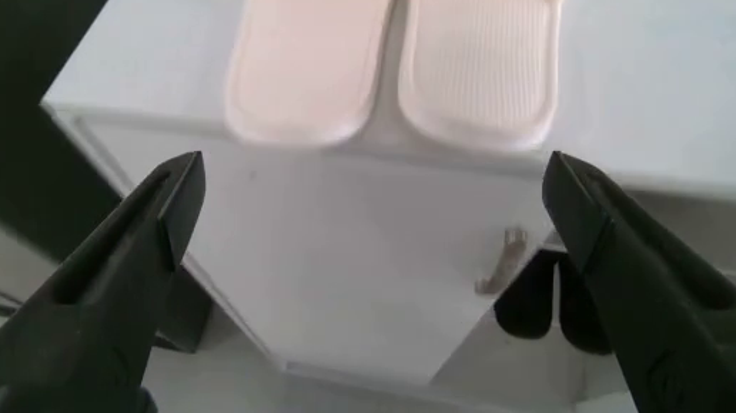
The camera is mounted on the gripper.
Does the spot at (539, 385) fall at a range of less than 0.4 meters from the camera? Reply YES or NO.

NO

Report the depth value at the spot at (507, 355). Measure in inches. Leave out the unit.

29.7

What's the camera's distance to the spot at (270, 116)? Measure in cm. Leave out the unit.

25.8

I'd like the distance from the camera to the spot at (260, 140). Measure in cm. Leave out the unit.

25.5

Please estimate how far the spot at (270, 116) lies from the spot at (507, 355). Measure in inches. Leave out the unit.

25.0

